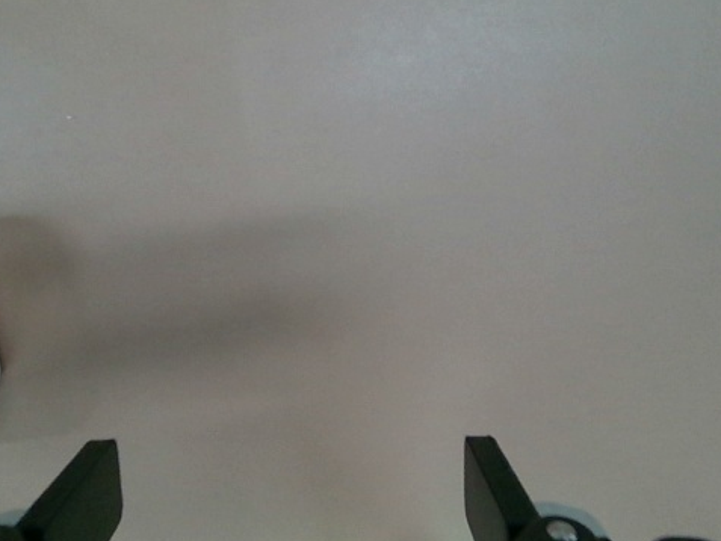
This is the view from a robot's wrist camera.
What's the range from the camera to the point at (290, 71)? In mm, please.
Somewhere near 576mm.
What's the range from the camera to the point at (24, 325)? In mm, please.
Somewhere near 636mm.
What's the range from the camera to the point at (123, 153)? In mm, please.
Somewhere near 592mm.
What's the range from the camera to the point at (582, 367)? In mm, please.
Somewhere near 664mm.
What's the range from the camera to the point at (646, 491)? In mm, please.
Somewhere near 704mm.
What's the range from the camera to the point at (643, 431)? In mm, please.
Somewhere near 684mm.
